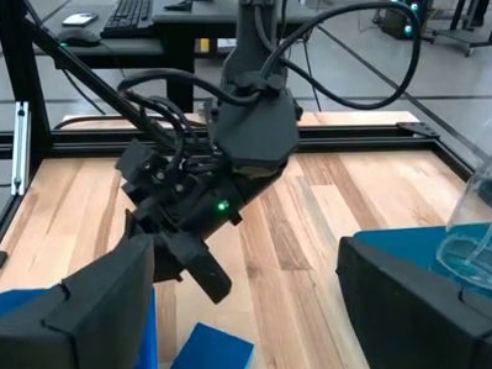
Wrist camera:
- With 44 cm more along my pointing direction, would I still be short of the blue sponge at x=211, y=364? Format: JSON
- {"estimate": false}
